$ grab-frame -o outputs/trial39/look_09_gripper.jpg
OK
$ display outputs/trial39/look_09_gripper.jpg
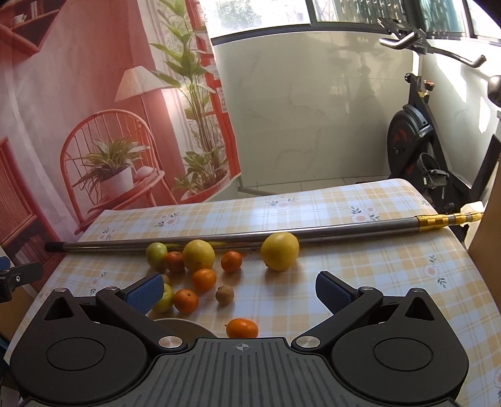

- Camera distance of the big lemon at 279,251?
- 0.340 metres, roughly.
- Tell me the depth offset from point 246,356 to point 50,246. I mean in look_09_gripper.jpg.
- Depth difference is 0.492 metres.
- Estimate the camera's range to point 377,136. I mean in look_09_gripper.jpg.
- I'd say 1.258 metres.
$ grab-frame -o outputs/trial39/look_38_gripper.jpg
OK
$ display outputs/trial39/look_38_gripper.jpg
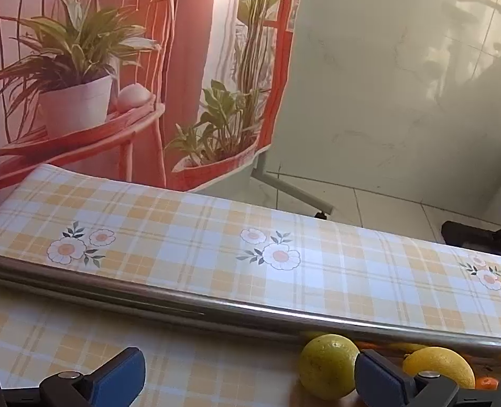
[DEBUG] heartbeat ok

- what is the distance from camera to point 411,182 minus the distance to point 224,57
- About 0.581 metres further away.
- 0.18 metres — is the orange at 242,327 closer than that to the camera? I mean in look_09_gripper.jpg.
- nope
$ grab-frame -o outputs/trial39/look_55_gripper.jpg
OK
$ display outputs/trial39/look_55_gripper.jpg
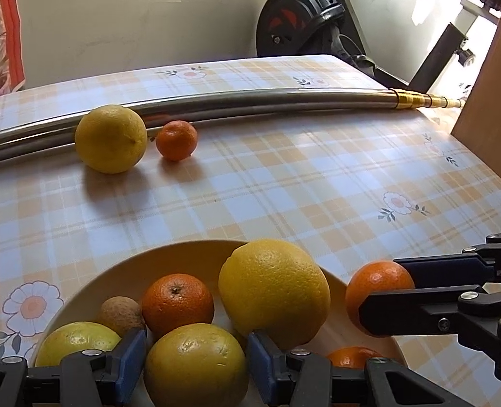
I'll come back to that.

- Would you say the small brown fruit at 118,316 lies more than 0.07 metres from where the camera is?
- yep
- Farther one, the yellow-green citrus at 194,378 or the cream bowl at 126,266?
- The cream bowl is the more distant one.
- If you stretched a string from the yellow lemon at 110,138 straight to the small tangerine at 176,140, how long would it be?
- Approximately 0.059 metres.
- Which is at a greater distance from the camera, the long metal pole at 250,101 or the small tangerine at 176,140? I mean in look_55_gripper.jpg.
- The long metal pole, it's more distant.
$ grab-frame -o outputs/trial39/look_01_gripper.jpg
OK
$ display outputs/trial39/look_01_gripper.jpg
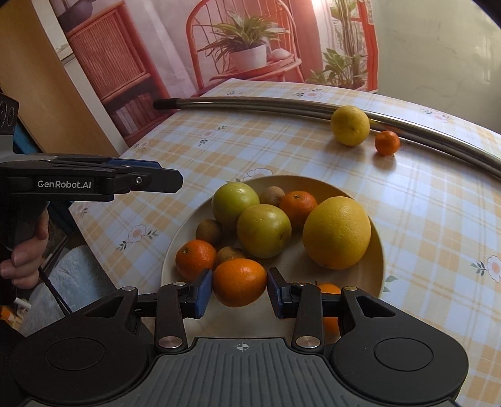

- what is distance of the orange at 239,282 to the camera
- Looks like 0.128 metres.
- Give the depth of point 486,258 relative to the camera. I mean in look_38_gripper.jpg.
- About 0.456 metres.
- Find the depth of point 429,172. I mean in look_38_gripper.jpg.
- Maybe 1.418 metres.
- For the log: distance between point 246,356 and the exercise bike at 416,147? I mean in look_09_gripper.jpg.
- approx 1.183 metres
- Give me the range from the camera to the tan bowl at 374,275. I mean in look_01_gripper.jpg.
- About 0.157 metres.
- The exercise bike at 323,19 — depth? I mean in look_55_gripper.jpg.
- I'd estimate 1.082 metres.
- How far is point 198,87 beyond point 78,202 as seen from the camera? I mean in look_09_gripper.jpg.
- Something like 0.301 metres.
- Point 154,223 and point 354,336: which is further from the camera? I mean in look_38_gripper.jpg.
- Looks like point 154,223.
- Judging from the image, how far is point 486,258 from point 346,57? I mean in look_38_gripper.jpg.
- About 0.938 metres apart.
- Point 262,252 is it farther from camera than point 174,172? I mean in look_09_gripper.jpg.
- nope
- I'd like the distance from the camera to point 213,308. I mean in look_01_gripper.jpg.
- Roughly 0.200 metres from the viewpoint.
